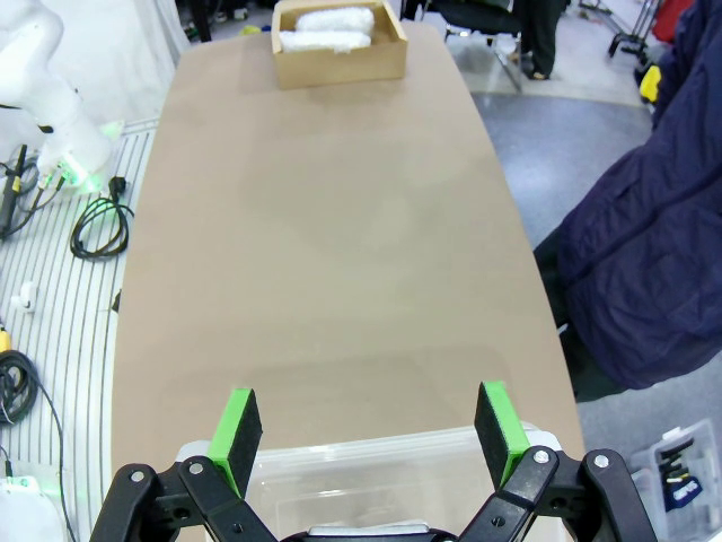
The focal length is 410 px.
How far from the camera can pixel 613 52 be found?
2450mm

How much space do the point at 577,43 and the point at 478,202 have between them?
2.949 meters

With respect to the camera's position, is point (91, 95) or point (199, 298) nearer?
point (199, 298)

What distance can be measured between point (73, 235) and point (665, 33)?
3224mm

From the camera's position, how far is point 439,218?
58.3cm

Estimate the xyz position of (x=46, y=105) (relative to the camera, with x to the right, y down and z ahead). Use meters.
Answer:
(-0.635, -0.350, 0.599)

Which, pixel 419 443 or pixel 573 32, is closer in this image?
pixel 419 443

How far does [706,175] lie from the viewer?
34.8 cm

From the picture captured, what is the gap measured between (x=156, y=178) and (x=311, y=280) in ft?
1.115

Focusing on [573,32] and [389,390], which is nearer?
[389,390]

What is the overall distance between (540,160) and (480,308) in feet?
5.434

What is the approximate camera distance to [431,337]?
1.648ft

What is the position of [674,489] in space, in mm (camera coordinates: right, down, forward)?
(1192, 802, 1091)

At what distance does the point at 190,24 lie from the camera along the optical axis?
7.234 ft

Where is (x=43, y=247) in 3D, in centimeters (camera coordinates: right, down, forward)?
(-71.2, -7.1, 72.3)

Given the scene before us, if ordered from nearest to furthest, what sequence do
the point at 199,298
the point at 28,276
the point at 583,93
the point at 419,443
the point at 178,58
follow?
the point at 419,443
the point at 199,298
the point at 28,276
the point at 178,58
the point at 583,93

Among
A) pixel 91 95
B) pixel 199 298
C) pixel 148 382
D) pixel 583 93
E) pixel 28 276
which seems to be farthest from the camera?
pixel 583 93

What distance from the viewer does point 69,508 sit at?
1.605 ft

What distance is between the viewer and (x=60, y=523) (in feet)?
1.524

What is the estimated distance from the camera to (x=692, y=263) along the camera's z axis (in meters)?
0.389

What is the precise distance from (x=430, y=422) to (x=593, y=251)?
0.361 metres

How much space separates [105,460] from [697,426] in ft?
6.177

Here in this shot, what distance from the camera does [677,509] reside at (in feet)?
3.492
